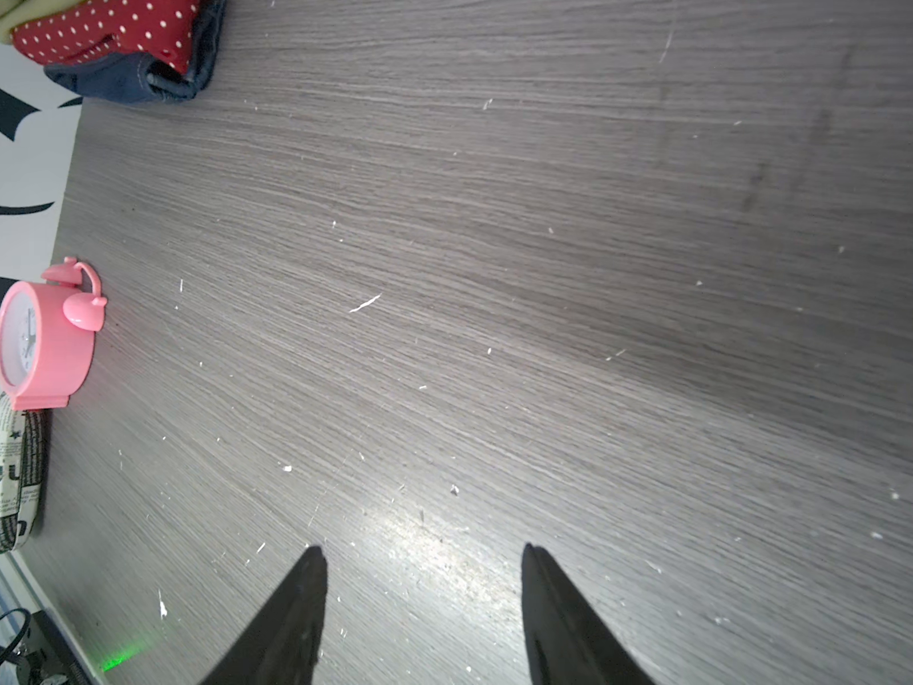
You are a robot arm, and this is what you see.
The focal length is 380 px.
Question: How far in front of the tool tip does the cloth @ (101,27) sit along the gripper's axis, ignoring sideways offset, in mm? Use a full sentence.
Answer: The fingertips would draw even with the cloth @ (101,27) after a forward move of 282 millimeters.

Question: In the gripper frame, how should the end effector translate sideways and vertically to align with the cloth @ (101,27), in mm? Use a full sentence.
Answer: The sideways and vertical offset from the gripper's axis to the cloth @ (101,27) is 228 millimeters left and 156 millimeters up.

